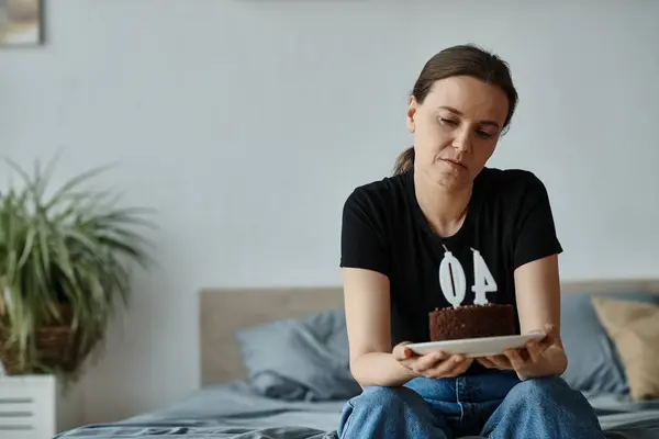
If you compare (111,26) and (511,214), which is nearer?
(511,214)

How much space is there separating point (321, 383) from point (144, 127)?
4.13 feet

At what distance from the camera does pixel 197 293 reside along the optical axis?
357 centimetres

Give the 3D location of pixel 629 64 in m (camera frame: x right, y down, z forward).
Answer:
(1.10, -0.57, 3.52)

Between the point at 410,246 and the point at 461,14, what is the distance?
77.0 inches

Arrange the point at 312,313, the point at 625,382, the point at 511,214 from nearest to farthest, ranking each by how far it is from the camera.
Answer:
1. the point at 511,214
2. the point at 625,382
3. the point at 312,313

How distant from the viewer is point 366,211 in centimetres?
184

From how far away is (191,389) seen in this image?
3.58 m

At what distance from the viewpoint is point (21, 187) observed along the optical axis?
3646 mm

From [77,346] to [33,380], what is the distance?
0.23 m

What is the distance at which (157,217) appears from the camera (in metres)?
3.60

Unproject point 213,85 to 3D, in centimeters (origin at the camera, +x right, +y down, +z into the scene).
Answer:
(-44, -51, 362)

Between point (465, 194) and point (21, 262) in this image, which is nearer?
point (465, 194)

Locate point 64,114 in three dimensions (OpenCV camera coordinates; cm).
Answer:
(-101, -40, 364)

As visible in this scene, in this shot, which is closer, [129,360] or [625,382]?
[625,382]

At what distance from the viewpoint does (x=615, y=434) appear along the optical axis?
1916mm

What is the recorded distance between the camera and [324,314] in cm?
329

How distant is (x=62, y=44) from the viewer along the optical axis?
366 centimetres

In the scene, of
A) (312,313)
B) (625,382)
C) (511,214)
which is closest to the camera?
(511,214)

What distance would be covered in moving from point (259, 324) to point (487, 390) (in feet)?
5.94

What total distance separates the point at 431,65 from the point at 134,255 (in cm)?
199

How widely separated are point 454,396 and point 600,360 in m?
1.36

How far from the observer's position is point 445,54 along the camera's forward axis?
1.80m
